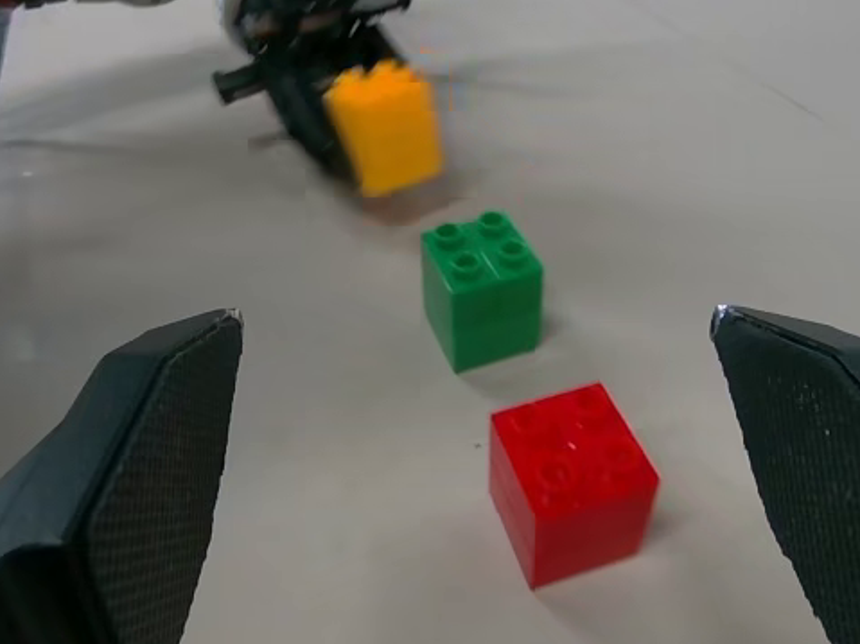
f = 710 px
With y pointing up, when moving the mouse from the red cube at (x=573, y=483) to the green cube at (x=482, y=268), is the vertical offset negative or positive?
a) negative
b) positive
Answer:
b) positive
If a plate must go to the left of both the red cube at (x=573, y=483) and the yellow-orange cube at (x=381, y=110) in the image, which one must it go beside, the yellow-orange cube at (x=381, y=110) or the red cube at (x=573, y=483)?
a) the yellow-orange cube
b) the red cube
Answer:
a) the yellow-orange cube
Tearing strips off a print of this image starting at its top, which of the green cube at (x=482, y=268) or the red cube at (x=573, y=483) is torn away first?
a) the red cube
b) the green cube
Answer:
b) the green cube
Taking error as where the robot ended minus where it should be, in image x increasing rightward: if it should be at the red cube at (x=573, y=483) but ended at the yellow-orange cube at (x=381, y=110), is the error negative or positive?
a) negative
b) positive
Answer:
a) negative
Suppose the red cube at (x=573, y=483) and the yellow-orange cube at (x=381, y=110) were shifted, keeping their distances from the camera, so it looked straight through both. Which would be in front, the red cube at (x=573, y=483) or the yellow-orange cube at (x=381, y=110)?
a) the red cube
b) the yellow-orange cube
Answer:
a) the red cube
